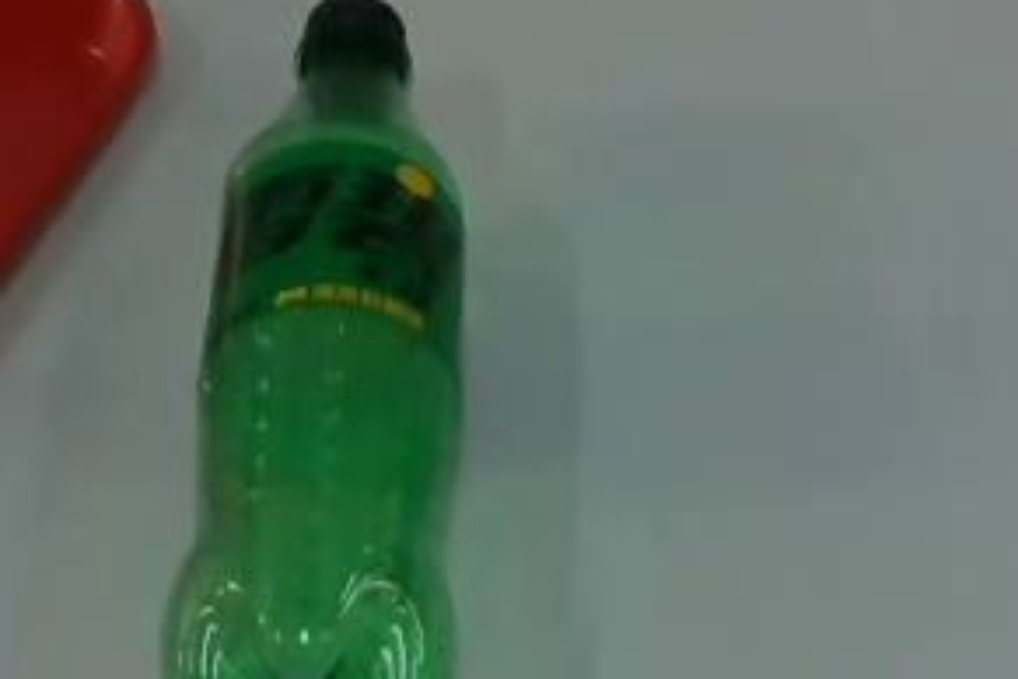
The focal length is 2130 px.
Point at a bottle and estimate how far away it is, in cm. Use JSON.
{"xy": [306, 642], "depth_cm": 43.9}
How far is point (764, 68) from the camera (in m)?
0.627
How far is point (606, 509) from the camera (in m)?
0.519
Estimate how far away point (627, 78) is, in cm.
62.7
